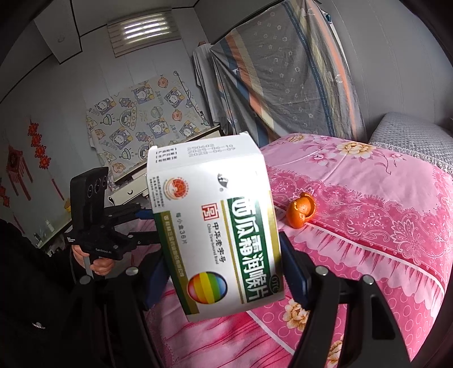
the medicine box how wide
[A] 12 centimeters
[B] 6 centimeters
B
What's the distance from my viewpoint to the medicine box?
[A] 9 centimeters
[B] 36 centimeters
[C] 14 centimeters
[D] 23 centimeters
A
